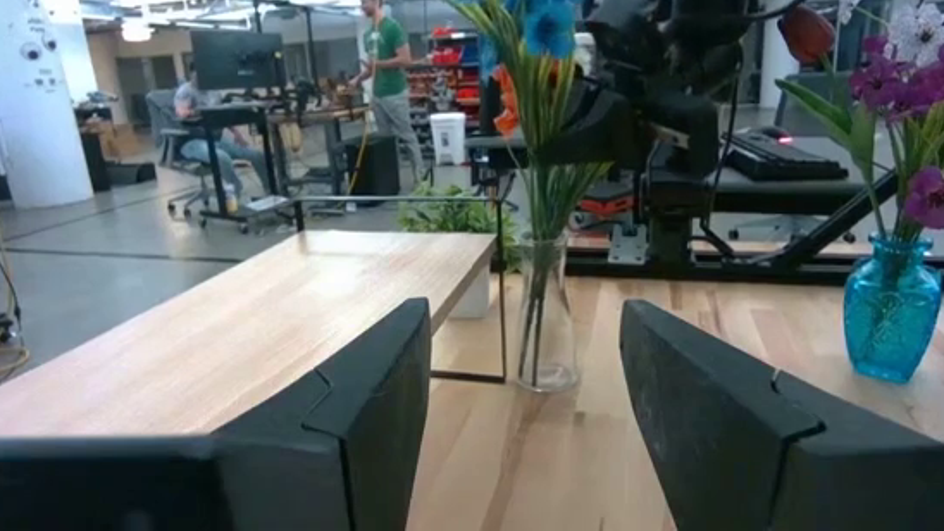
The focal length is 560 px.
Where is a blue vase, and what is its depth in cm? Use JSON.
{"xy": [889, 316], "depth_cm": 49.0}
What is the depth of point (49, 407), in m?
0.27
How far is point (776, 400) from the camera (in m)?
0.07
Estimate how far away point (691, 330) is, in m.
0.09
